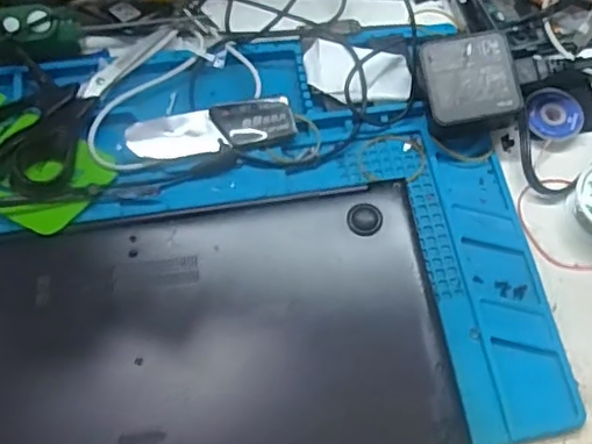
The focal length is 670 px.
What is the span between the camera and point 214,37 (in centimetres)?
51.8

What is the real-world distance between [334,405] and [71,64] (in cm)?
31.3

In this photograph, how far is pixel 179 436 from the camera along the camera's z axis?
380mm

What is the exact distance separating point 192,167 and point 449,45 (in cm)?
19.8

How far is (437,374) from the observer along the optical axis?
389 millimetres

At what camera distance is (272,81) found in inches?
19.84

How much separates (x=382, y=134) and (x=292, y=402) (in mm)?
206

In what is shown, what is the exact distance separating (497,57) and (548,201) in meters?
0.109

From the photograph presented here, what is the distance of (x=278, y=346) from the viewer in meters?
0.401

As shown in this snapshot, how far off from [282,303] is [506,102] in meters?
0.208

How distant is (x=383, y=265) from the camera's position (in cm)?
42.2

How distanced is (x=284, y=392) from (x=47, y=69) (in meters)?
0.288

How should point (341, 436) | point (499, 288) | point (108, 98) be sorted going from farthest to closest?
point (108, 98) → point (499, 288) → point (341, 436)

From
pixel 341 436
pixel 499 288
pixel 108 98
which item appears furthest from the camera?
pixel 108 98

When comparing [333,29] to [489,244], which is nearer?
[489,244]

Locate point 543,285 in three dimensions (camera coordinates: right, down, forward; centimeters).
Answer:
(16.4, 4.2, 43.1)

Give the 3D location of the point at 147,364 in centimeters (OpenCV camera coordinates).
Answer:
(-8.4, 8.2, 40.0)

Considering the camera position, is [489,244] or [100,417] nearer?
[100,417]

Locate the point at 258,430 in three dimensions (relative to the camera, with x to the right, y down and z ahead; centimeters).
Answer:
(-2.0, 11.6, 38.1)

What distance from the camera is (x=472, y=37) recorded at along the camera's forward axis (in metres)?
0.471

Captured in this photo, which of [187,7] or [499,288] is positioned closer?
[499,288]

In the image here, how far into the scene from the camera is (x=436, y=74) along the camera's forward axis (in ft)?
1.521

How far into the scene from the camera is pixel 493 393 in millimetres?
402
